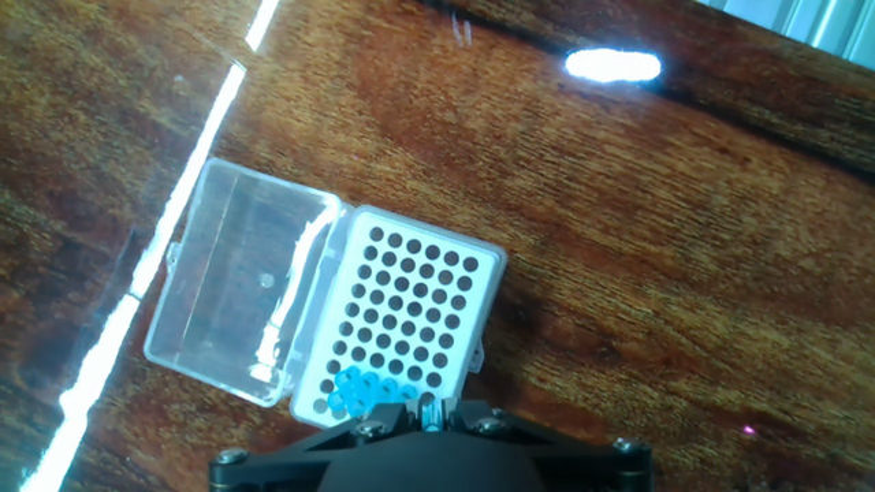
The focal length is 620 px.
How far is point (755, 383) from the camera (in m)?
0.365
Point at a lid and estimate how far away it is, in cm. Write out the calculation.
Position in the image: (253, 258)
Edges: (213, 384), (280, 180)
Apparent span = √((280 − 213)² + (384 − 180)²) = 215 px
Real span ≈ 13.1 cm
Distance = focal length × real span ÷ apparent span = 620 × 13.1 ÷ 215 = 37.8 cm
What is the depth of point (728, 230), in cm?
37.0
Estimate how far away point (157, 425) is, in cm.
38.6
